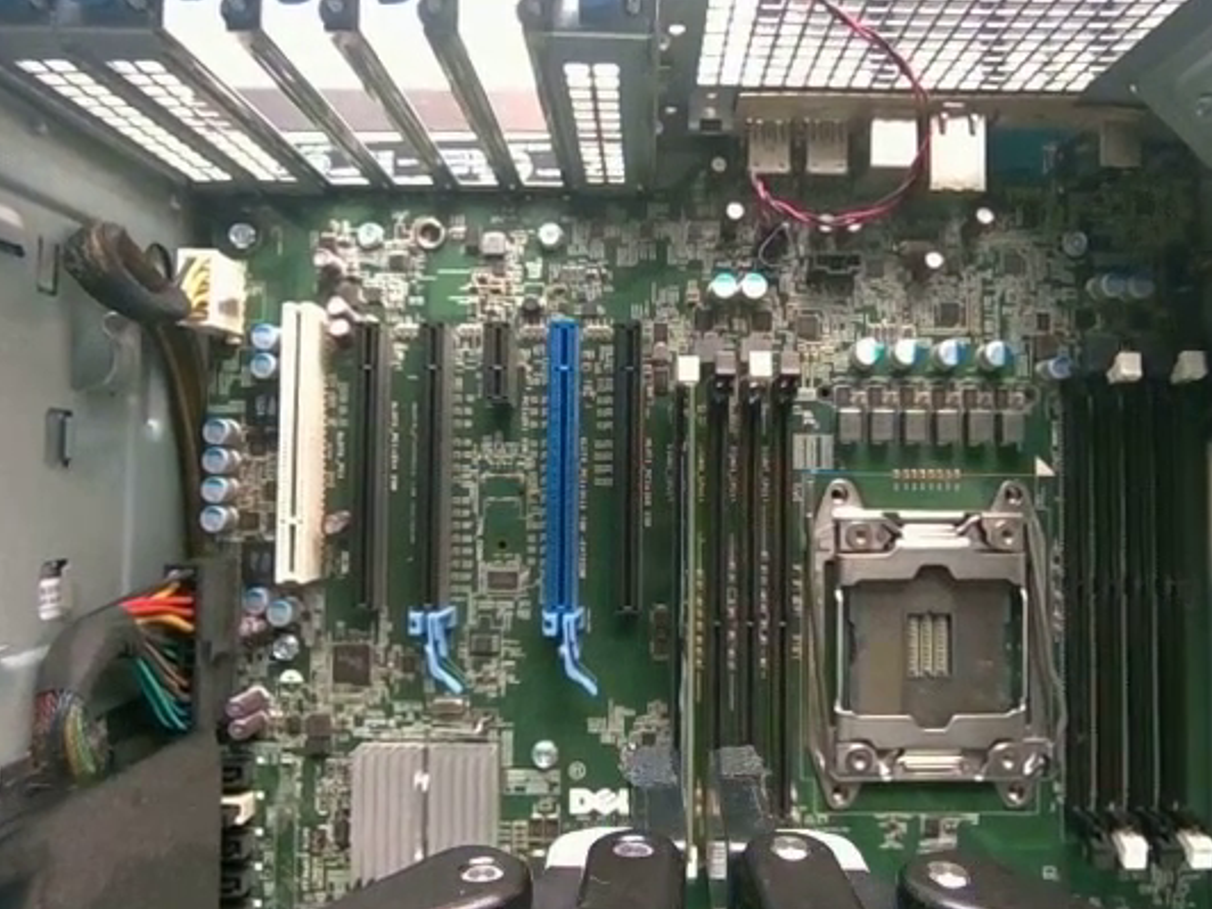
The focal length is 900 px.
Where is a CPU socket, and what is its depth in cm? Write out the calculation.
Pixel: (928, 641)
Edges: (929, 511), (929, 780)
Size in pixels = 780 - 511 = 269 px
True size ~ 8.4 cm
Depth = focal length * true size / size in pixels = 900 * 8.4 / 269 = 28.1 cm
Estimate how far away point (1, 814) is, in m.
0.189
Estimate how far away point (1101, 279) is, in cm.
28.9
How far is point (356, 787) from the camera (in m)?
0.278
